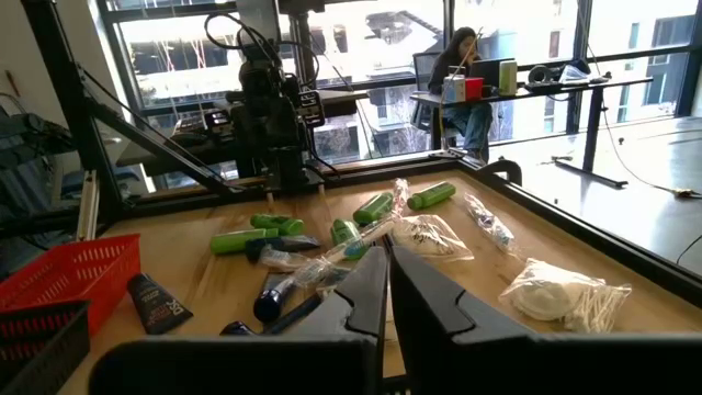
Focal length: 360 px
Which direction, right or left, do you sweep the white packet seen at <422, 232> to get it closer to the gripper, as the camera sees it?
Left

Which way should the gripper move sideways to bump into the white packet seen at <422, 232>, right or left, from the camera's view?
Right

